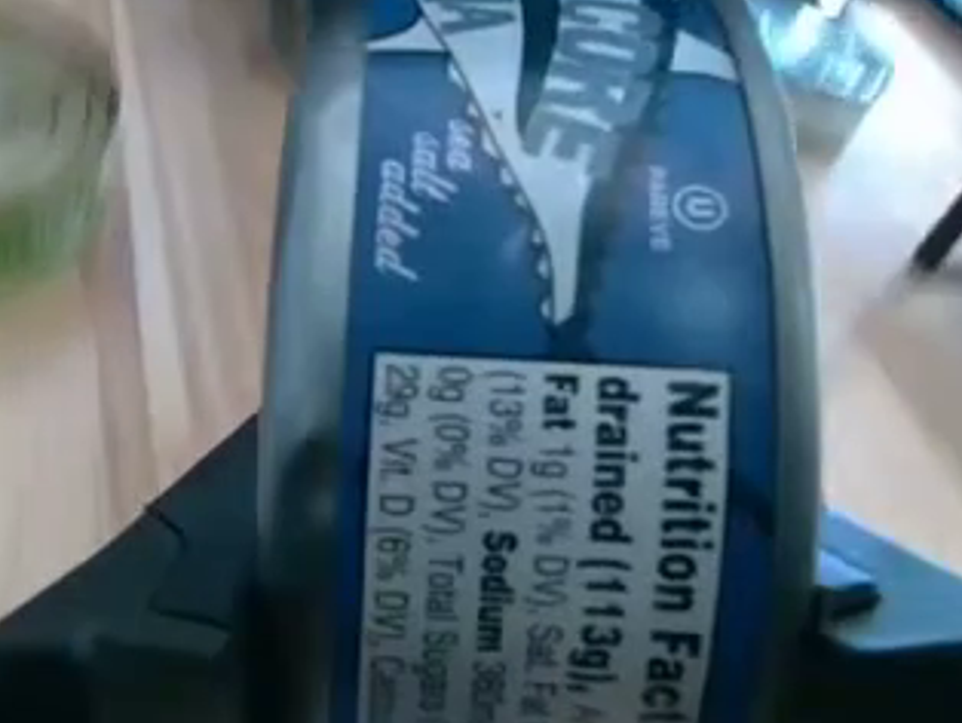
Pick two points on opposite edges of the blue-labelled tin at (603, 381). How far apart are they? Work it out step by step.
Physical span ≈ 3.6 cm
Edge pixels: (268, 381), (816, 381)
Apparent span = 816 - 268 = 548 px
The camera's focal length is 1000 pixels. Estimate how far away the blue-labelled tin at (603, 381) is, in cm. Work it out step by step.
Depth = focal length · physical span / apparent span = 1000 · 3.6 / 548 = 6.6 cm
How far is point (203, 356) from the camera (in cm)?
24.2
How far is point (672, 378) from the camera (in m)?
0.063
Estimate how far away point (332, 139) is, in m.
0.069
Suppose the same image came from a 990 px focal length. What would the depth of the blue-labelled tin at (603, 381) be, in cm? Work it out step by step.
Depth = focal length · physical span / apparent span = 990 · 3.6 / 548 = 6.5 cm
